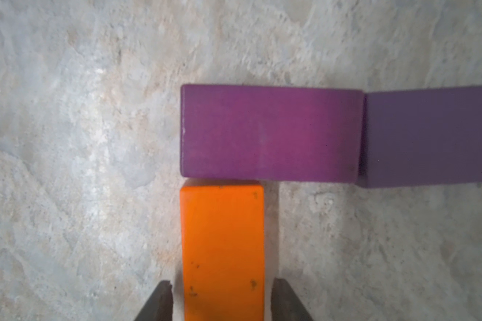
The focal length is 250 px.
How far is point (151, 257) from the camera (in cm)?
10.5
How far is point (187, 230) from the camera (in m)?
0.081
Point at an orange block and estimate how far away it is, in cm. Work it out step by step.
Location: (222, 259)
Edges: (183, 271), (265, 270)
Size in pixels = √((265 − 183)² + (271 − 270)²) = 82 px
Actual size ≈ 2.8 cm
Depth = focal length × actual size ÷ size in pixels = 250 × 2.8 ÷ 82 = 8.5 cm
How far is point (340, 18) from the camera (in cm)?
9.5
